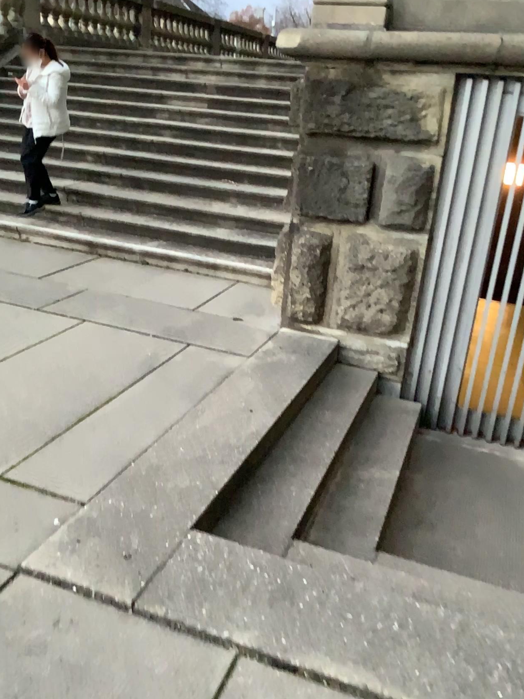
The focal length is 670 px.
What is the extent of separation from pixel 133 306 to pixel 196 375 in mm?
1178

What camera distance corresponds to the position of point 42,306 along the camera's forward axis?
4.39 meters

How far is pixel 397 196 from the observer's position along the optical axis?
3889 millimetres

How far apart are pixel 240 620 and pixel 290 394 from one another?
1.67 metres

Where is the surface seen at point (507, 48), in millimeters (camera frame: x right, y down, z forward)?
(1268, -1551, 3440)

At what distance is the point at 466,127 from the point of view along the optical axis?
3761mm

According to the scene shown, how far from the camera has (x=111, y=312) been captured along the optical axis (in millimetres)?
4428

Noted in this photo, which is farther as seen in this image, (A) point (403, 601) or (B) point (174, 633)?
(A) point (403, 601)

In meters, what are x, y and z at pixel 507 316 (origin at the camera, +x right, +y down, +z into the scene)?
(1.46, -0.20, 3.97)

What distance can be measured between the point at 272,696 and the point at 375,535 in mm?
1308

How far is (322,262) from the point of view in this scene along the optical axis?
4.16 m

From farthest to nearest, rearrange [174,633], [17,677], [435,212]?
[435,212]
[174,633]
[17,677]

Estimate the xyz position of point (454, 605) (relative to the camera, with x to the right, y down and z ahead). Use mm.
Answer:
(619, 823, 2165)

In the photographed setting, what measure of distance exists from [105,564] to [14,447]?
0.86m

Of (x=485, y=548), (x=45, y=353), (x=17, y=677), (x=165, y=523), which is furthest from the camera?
(x=45, y=353)

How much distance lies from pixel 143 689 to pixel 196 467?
1.10m

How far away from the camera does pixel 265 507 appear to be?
2.75 meters

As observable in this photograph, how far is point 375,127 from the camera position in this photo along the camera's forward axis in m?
3.79

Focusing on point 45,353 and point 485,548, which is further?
point 45,353

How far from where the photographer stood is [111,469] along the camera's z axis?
8.76 feet

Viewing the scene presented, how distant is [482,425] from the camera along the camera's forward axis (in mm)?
4266

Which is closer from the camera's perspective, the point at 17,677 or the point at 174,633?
the point at 17,677

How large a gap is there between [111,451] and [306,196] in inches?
80.8
